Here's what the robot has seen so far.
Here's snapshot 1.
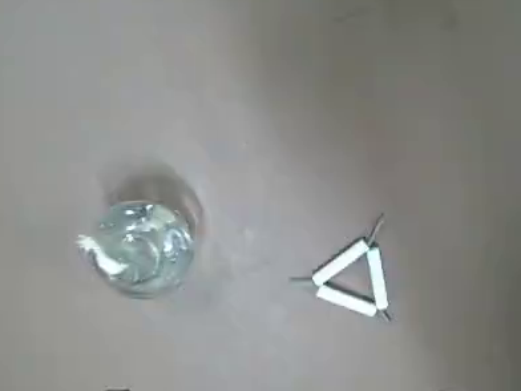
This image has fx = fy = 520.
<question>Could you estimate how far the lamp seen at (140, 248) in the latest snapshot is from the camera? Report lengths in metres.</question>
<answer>0.386 meters</answer>
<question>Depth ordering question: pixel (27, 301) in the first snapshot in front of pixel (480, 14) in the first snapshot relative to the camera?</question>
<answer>no</answer>
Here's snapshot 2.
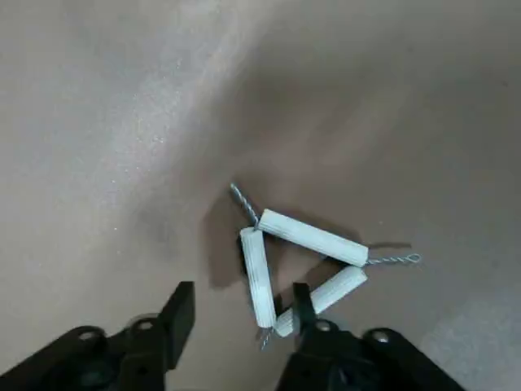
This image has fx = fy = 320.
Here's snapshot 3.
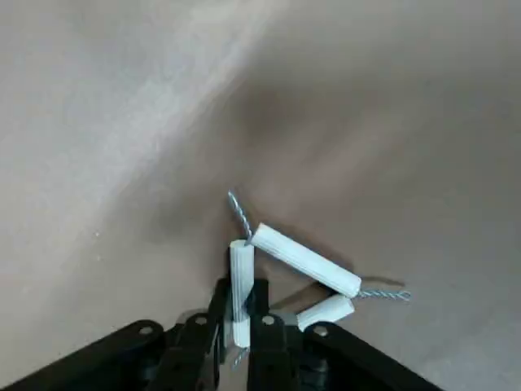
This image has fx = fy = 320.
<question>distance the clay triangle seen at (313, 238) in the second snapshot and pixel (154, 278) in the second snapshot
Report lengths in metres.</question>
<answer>0.090 meters</answer>
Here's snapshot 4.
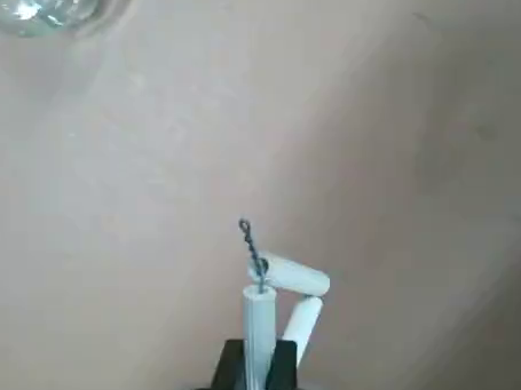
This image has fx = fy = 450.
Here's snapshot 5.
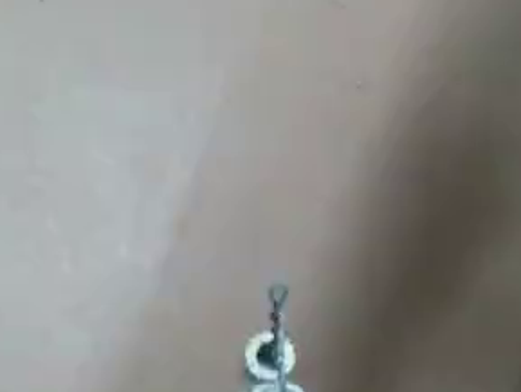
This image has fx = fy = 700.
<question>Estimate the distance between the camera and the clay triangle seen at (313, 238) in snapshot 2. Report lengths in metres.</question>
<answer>0.158 meters</answer>
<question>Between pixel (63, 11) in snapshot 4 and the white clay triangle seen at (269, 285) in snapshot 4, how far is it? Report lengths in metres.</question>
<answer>0.221 meters</answer>
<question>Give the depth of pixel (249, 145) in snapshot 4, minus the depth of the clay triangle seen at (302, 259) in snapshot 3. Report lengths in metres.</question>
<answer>0.163 meters</answer>
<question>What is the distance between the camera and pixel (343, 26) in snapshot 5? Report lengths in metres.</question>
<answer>0.398 meters</answer>
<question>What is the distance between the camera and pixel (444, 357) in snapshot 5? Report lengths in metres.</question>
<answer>0.427 meters</answer>
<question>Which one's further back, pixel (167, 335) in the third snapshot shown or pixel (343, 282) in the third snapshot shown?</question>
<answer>pixel (343, 282) in the third snapshot shown</answer>
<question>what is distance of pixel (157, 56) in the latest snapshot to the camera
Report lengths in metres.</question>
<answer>0.411 meters</answer>
